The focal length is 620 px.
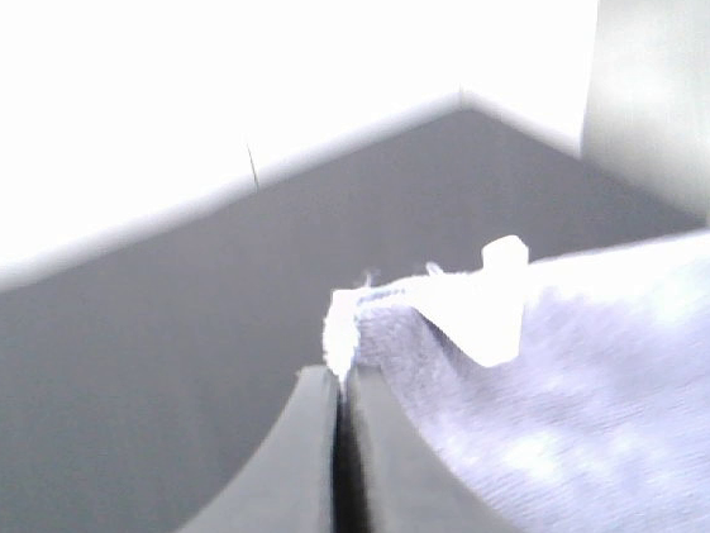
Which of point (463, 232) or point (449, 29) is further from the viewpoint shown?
point (449, 29)

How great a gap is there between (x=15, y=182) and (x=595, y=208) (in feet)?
2.573

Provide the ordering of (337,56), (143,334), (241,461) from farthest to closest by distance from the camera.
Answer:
(337,56) → (143,334) → (241,461)

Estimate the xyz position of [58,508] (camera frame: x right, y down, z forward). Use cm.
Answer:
(-26.6, 21.7, 56.6)

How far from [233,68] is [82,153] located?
0.247m

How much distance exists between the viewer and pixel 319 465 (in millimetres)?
83

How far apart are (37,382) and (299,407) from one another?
692 mm

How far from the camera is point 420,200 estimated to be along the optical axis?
0.890m

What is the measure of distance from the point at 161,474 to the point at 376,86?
2.299ft

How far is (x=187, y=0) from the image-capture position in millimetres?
832

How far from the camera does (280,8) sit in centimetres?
89.6

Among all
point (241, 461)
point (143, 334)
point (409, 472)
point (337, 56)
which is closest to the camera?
point (409, 472)

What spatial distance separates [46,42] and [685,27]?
1130 millimetres

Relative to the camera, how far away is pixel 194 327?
2.400 ft

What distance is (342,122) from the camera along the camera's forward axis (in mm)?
1037

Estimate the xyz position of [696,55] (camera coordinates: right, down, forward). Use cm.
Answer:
(66.0, -41.0, 122.6)

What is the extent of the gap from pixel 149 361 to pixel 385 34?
2.060 feet

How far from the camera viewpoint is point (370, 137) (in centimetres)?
105.2

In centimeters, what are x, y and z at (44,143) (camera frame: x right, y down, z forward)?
(-42.3, -16.8, 84.3)

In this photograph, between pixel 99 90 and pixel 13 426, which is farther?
pixel 99 90

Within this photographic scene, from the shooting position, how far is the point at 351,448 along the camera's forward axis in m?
0.099

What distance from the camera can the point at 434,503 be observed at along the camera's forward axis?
7.4 cm

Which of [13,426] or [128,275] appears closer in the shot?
[13,426]
